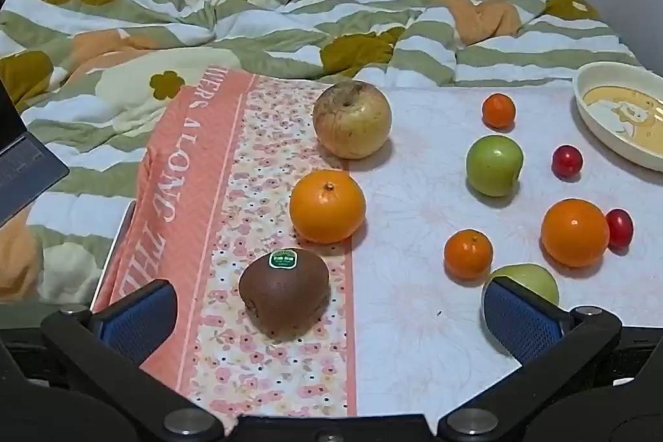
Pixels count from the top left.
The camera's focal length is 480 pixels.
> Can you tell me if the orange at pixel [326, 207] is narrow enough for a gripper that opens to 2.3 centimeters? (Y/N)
N
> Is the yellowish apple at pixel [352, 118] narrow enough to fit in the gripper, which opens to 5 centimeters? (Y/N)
N
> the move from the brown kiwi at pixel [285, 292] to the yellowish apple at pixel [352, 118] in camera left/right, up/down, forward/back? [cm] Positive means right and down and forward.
[4.8, -12.4, 10.8]
